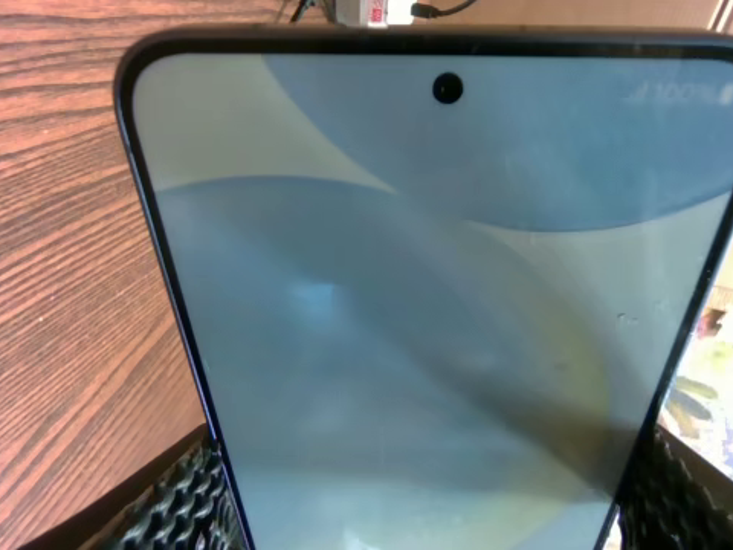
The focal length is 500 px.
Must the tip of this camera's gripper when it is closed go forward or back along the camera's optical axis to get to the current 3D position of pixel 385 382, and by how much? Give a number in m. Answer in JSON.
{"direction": "back", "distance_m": 0.018}

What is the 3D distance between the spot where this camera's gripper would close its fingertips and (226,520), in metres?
0.036

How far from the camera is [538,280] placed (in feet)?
0.216

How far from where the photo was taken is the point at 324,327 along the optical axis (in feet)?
0.237

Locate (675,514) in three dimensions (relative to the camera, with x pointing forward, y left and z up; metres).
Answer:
(0.071, -0.047, -0.037)

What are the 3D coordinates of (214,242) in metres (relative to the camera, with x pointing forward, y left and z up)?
(0.066, 0.019, 0.004)

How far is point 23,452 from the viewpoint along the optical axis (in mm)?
215

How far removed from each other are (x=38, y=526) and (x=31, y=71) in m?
0.194

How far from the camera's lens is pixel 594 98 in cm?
5.3

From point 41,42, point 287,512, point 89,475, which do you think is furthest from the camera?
point 89,475

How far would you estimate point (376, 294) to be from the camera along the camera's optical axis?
69mm

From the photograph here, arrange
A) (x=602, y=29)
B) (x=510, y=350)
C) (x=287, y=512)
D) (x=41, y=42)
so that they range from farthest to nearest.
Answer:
(x=41, y=42), (x=287, y=512), (x=510, y=350), (x=602, y=29)

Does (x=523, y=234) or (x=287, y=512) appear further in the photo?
(x=287, y=512)

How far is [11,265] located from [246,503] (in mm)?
145

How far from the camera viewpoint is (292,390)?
0.079 meters

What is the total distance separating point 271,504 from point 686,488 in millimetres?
72

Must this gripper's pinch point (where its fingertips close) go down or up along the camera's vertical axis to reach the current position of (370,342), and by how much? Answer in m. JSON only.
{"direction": "up", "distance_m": 0.024}

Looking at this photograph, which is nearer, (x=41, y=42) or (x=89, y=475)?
(x=41, y=42)

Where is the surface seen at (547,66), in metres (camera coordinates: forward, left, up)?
(0.052, -0.020, 0.023)

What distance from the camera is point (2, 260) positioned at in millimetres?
183

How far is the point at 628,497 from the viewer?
8.7cm

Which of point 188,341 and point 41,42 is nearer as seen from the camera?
point 188,341

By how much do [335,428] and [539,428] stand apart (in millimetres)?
34

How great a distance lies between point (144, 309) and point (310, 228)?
23.3 cm

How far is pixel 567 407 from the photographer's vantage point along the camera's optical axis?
7.8 centimetres

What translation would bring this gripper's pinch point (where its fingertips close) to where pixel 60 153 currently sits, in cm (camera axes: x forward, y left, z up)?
(9.9, 12.1, 7.9)
